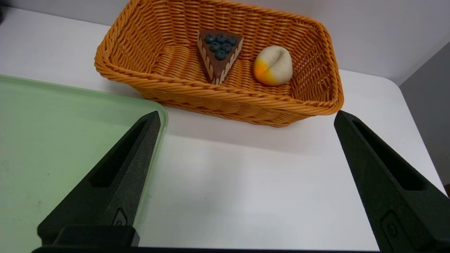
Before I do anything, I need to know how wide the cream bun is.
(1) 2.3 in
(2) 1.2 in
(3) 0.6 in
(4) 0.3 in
1

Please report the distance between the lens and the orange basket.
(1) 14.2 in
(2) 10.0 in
2

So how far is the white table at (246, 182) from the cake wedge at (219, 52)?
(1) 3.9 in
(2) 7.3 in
2

